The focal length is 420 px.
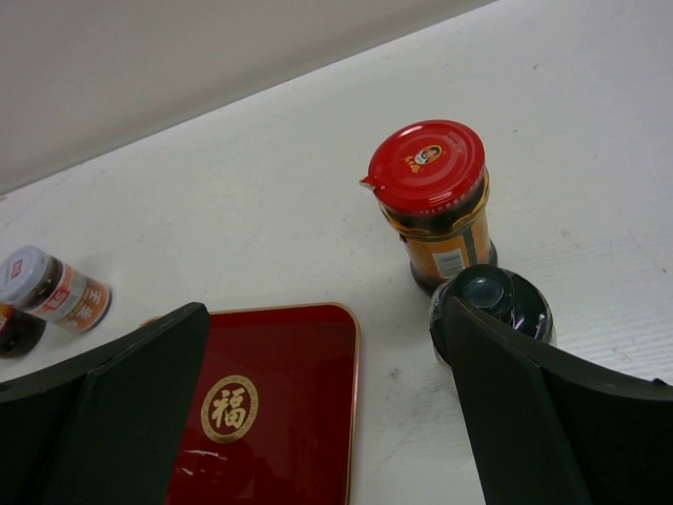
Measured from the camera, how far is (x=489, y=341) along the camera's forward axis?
4.02 inches

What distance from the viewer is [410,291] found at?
343mm

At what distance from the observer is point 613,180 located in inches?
12.92

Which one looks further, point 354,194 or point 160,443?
point 354,194

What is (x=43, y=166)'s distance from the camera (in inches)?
28.31

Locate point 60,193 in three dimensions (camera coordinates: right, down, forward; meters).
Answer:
(-0.442, -0.100, 0.651)

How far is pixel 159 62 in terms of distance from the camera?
1.882 feet

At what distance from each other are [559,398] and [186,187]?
530mm

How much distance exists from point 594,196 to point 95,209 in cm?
61.1

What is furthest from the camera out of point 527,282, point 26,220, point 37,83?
point 26,220

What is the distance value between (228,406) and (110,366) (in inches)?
11.16

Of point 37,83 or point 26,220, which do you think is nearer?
point 37,83

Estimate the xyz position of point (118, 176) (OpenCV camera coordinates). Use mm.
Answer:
(-326, -119, 609)

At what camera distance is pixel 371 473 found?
0.284 meters

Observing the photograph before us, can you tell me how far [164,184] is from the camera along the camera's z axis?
21.77 inches

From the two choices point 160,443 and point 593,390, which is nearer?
point 593,390

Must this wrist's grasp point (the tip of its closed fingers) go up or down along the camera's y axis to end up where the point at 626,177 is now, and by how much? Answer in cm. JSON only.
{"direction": "up", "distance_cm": 8.2}

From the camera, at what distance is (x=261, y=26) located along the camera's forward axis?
538 millimetres

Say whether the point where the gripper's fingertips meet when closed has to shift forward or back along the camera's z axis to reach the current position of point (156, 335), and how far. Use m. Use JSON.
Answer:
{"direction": "back", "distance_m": 0.040}

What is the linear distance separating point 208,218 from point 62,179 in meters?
0.361

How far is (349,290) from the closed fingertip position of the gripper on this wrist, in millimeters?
217

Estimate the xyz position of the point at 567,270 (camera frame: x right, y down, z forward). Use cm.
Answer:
(17.1, 1.1, 30.6)

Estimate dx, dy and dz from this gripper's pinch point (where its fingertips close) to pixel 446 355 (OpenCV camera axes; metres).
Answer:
(0.059, 0.030, 0.056)

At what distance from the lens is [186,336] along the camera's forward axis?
128 millimetres

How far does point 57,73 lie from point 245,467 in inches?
23.22

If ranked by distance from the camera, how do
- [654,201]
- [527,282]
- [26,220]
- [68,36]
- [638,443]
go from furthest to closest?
[26,220]
[68,36]
[654,201]
[527,282]
[638,443]

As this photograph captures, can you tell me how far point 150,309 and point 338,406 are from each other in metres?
0.247
